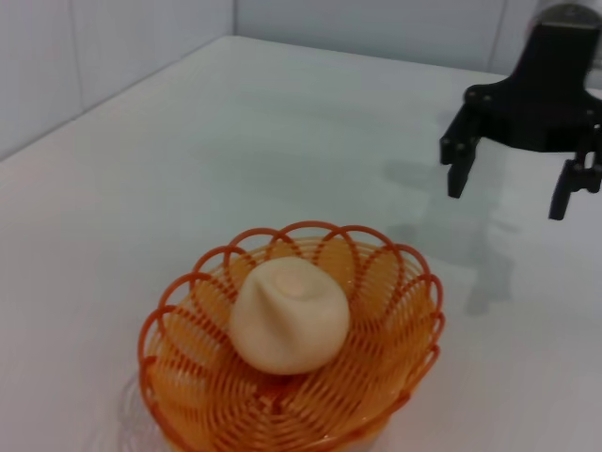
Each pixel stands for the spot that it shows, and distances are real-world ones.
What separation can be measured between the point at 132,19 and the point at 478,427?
52.9 cm

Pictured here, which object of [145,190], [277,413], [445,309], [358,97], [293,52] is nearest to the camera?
[277,413]

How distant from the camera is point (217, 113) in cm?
61.3

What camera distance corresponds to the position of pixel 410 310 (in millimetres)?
320

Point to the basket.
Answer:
(187,376)

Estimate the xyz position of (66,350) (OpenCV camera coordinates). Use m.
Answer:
(-0.124, 0.066, 0.313)

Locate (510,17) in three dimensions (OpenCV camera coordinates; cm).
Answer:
(28.9, -28.3, 77.7)

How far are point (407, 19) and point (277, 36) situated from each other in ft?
0.631

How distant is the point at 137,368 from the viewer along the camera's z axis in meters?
0.308

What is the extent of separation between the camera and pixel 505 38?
2.597ft

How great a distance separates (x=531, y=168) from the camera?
22.20 inches

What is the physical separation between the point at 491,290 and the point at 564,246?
0.098 metres

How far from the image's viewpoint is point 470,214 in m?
0.478

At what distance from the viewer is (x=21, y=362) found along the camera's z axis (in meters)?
0.304

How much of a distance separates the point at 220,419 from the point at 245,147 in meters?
0.325

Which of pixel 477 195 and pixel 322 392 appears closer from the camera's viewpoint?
pixel 322 392

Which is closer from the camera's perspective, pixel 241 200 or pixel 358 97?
pixel 241 200

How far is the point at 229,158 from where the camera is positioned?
20.64 inches
